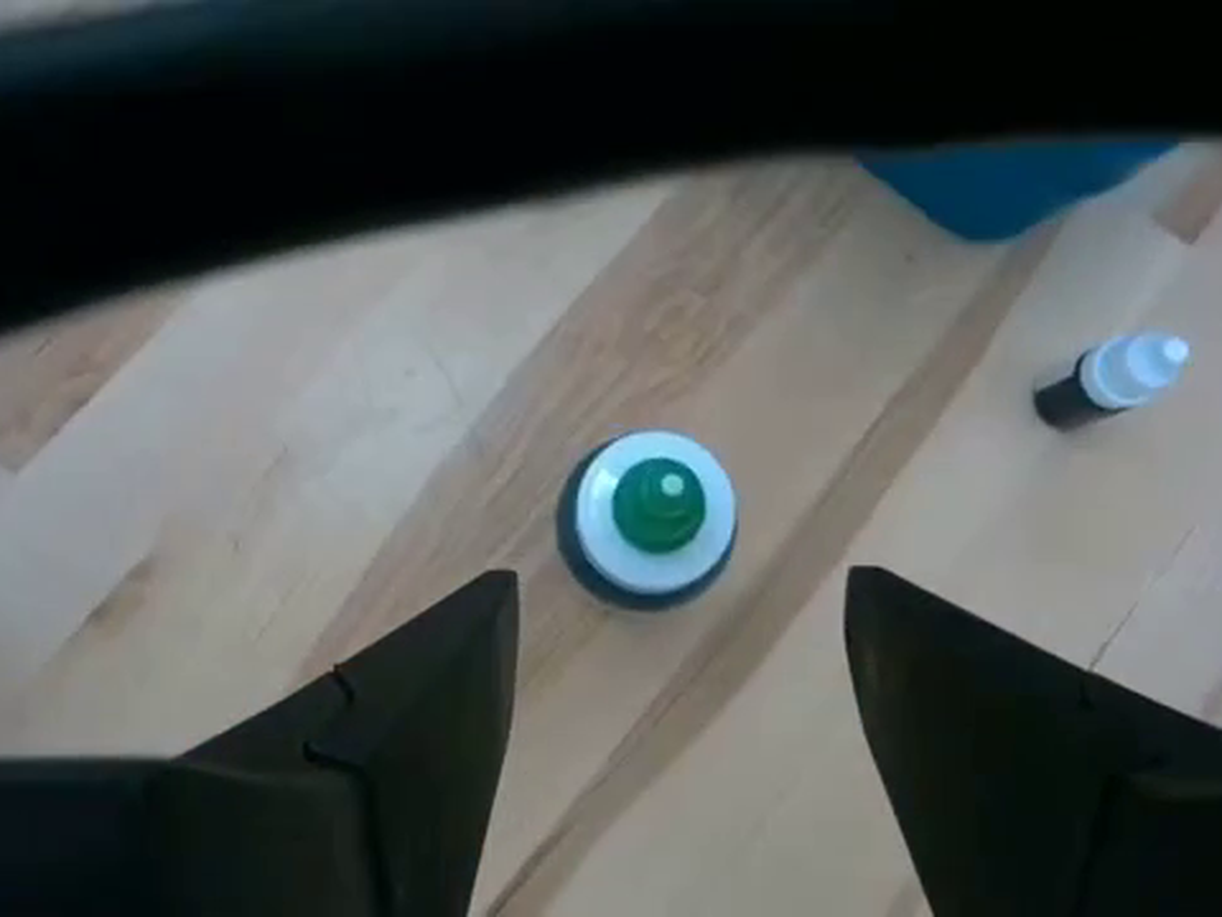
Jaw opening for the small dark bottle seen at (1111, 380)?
1.8 cm.
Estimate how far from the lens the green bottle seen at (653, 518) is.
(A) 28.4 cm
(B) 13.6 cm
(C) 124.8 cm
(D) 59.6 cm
B
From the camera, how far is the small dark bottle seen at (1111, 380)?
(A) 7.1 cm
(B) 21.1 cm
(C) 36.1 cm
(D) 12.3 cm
B
